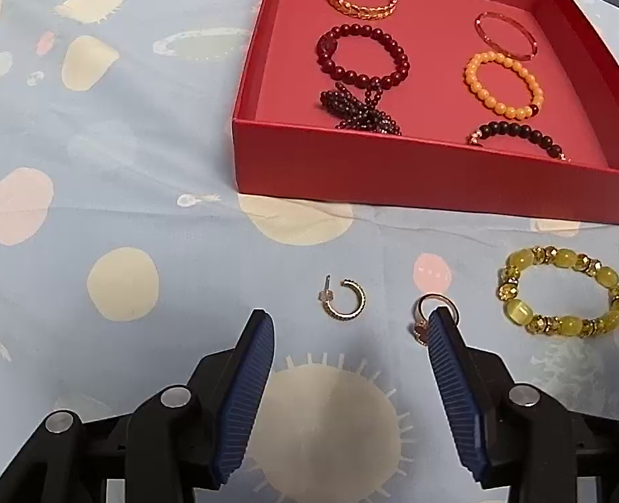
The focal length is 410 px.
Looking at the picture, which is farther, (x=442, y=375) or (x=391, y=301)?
(x=391, y=301)

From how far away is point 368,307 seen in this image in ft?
0.571

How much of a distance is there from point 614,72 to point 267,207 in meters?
0.250

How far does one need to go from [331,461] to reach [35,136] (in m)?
0.226

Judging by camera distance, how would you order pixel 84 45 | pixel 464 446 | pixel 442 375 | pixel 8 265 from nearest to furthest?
pixel 464 446 → pixel 442 375 → pixel 8 265 → pixel 84 45

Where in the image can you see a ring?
(432,314)

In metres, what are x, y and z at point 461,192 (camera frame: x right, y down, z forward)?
(0.070, -0.027, 0.181)

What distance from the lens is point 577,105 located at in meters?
0.249

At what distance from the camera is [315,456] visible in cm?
14.7

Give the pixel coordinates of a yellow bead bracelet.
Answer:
(563, 291)

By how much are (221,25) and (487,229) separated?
21.5cm

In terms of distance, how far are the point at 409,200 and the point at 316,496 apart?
136 millimetres

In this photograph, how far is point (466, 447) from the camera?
0.076 metres

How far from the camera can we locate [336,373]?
16.1cm

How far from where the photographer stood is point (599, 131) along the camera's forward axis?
0.759 feet

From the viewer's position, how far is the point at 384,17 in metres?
0.267

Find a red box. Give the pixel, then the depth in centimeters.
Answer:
[415, 170], 16.7 centimeters

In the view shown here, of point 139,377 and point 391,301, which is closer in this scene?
point 139,377

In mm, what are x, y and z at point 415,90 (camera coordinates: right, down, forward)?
(65, -99, 235)

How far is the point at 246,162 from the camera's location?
168mm

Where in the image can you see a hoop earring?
[343,301]
